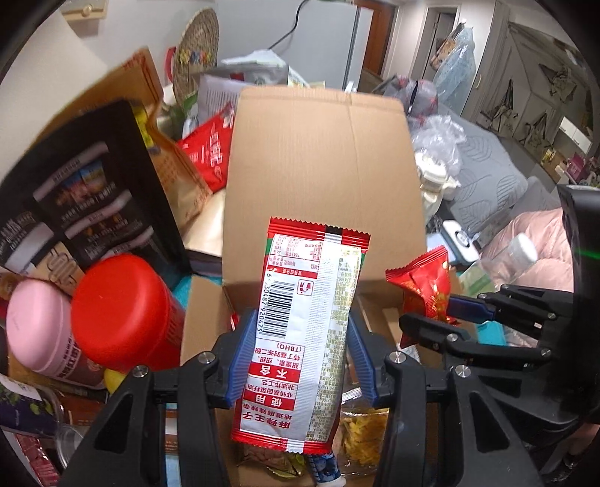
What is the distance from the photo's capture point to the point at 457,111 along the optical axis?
4.041 feet

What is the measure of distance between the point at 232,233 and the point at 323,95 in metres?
0.21

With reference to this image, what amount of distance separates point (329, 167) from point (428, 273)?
0.15 metres

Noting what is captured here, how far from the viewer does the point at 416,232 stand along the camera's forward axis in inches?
9.65

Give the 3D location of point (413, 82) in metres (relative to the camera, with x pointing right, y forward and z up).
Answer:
(0.281, 0.397, 0.422)

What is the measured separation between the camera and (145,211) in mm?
178

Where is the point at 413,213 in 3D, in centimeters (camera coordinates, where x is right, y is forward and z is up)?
(13.5, 24.6, 4.8)

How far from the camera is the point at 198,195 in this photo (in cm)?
26.9

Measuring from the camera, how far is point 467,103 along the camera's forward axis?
1.11 metres

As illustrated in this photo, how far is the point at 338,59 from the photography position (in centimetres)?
56.8

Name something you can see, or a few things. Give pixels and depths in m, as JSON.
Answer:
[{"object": "red canister", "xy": [120, 311], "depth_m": 0.126}, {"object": "long red-and-white snack packet", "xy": [308, 330], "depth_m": 0.114}]

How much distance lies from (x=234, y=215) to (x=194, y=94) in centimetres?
32.4

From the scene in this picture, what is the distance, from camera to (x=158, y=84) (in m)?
0.12

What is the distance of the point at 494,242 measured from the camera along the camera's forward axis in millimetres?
406

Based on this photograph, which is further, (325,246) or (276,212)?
(276,212)

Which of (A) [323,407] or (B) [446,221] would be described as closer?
(A) [323,407]

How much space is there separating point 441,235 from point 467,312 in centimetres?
30.7

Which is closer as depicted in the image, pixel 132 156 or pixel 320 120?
pixel 132 156
